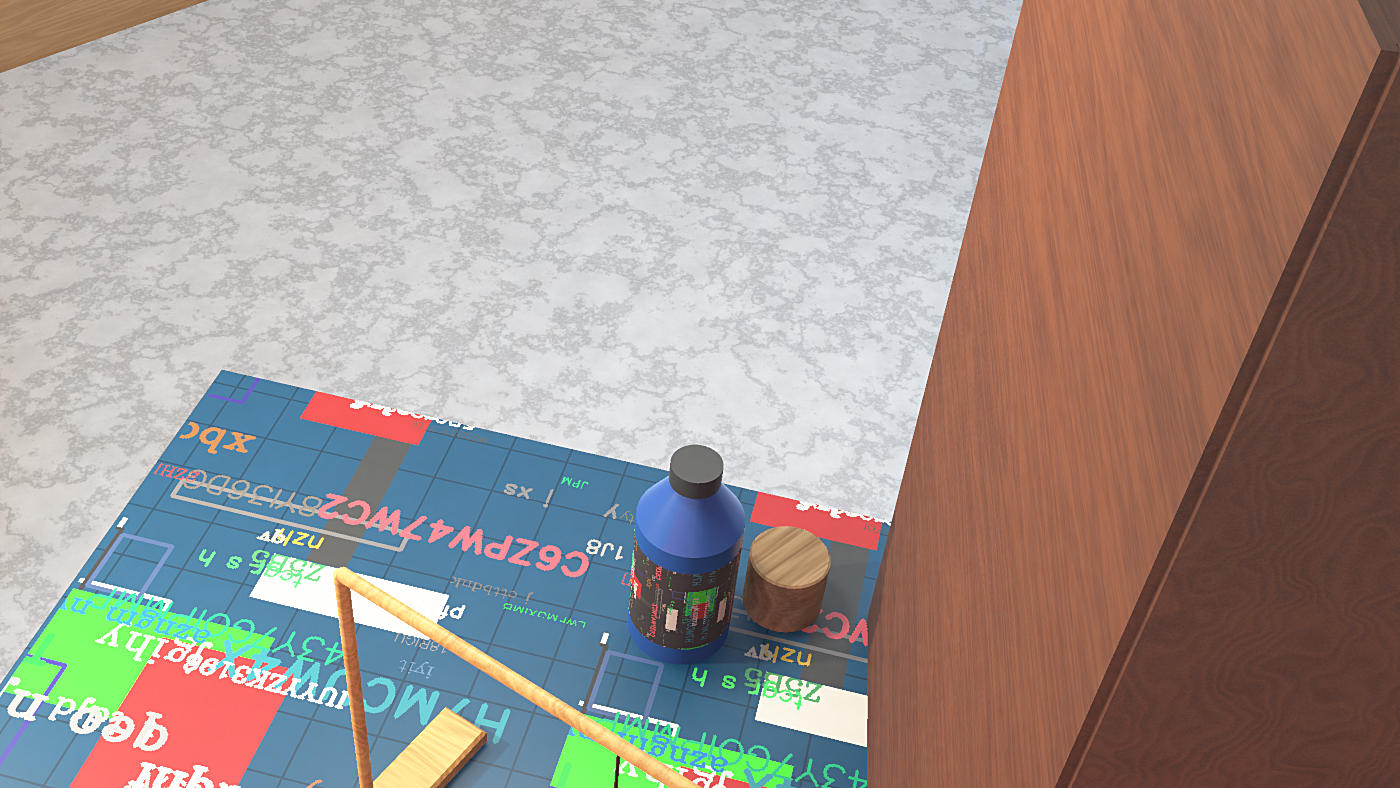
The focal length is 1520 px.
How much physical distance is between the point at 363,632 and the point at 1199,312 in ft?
2.165

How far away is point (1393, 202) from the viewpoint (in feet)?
0.996

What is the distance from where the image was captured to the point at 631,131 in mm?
2894

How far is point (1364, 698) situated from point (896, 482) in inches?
73.52

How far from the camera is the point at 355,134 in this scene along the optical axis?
2.811 meters

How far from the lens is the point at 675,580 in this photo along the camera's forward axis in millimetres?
871

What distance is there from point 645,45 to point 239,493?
7.475 ft

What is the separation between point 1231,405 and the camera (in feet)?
1.140

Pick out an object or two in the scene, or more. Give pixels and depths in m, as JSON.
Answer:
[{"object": "bottle", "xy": [685, 560], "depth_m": 0.858}]

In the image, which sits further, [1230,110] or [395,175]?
[395,175]

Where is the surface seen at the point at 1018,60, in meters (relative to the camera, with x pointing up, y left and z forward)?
(0.146, -0.139, 0.663)

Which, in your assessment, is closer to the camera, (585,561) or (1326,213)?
(1326,213)

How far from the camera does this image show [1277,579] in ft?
1.253

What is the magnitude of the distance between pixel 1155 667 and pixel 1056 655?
0.065m

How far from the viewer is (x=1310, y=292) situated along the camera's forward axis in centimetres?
32.0

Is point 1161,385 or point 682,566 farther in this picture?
point 682,566

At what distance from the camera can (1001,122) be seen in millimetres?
687

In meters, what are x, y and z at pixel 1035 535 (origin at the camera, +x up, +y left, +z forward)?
(-0.049, -0.115, 0.522)
